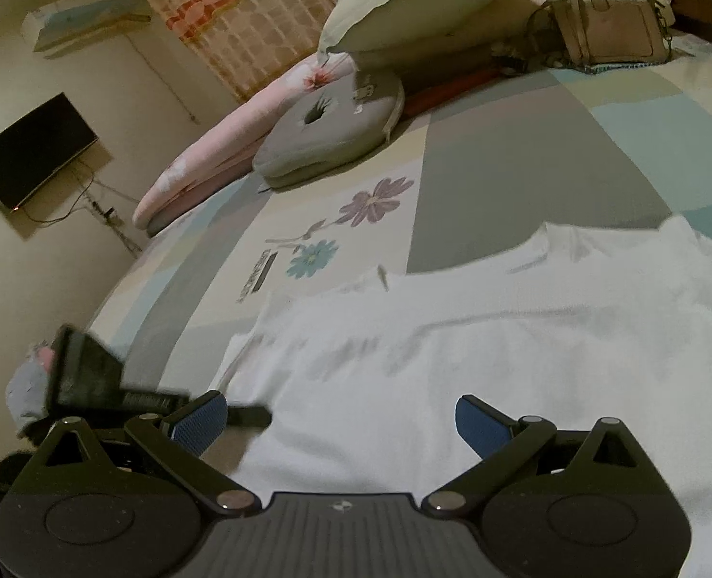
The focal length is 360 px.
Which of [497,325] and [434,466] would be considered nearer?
[434,466]

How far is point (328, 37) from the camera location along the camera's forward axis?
1.741 ft

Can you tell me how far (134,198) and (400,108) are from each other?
1.931 m

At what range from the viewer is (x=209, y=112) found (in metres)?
2.499

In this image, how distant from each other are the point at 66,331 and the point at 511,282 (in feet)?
1.192

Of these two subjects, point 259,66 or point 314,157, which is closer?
point 314,157

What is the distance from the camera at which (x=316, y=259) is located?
437 mm

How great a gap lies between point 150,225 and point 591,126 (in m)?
1.531

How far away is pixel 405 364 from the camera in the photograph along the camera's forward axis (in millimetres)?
233

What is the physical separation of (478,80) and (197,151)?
2.833ft

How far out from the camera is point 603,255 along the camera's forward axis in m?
0.209

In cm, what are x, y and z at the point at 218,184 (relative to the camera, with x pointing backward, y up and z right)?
(-109.3, 35.2, -45.0)

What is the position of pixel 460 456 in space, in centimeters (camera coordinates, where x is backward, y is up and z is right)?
(-17.1, -8.9, 5.7)

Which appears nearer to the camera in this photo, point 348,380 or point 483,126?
point 348,380

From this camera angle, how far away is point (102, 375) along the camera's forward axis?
25.2cm

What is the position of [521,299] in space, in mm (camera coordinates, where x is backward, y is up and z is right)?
(-224, -6, 111)

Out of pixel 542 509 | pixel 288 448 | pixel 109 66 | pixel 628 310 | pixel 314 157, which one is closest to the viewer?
pixel 542 509

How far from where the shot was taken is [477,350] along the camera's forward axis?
20.8cm

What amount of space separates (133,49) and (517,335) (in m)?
3.139

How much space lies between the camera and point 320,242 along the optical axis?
466mm

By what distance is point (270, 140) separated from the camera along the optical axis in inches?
27.86

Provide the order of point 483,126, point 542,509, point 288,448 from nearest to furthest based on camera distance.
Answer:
point 542,509, point 288,448, point 483,126

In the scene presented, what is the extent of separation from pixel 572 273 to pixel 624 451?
18.1cm
